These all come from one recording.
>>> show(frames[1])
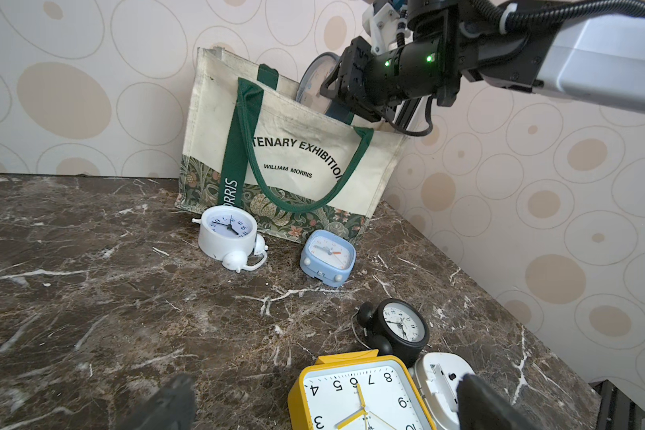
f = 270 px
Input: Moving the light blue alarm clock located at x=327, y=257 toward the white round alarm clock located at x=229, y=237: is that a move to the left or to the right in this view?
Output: left
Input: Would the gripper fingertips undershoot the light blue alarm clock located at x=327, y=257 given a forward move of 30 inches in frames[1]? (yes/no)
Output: no
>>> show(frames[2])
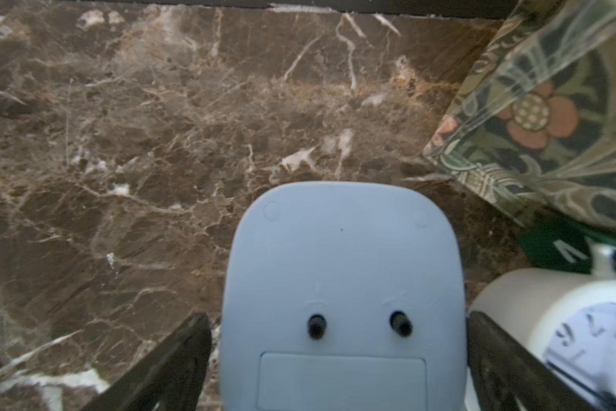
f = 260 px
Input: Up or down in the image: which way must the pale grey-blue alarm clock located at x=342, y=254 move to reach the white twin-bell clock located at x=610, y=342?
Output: down
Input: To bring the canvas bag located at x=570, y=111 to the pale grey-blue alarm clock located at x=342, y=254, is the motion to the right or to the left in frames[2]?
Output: left
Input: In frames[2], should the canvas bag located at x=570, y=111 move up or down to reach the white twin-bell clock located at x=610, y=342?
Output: down
